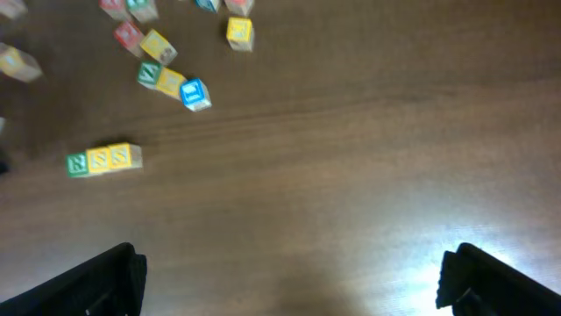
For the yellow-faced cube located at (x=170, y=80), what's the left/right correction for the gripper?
left by 14.9 centimeters
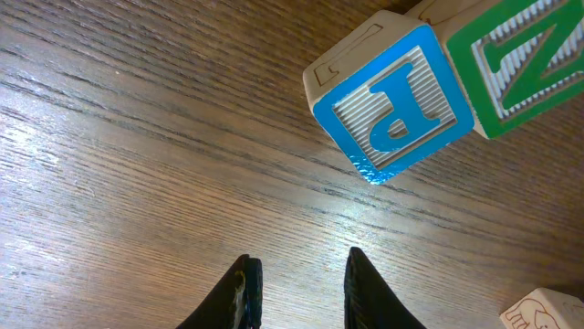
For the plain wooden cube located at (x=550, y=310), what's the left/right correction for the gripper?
right by 12.9 centimeters
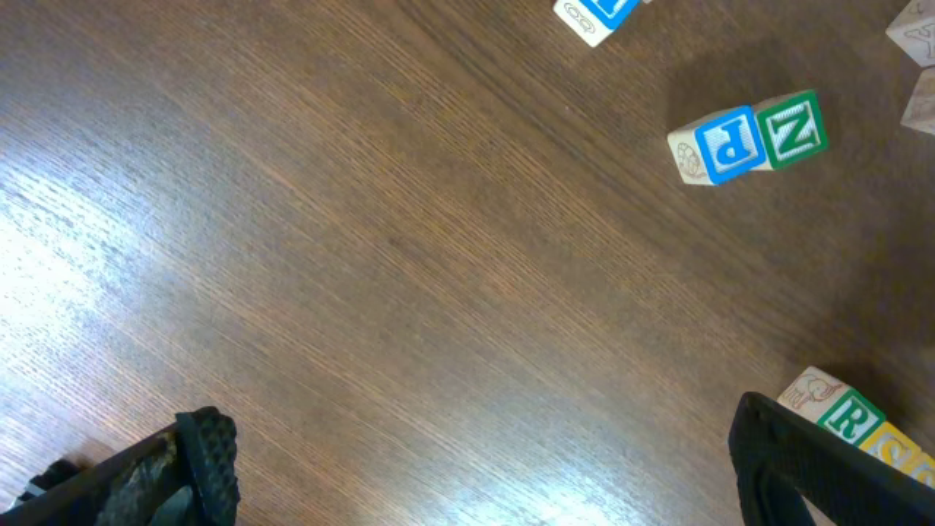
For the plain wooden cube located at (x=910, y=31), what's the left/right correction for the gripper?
right by 23.0 centimeters
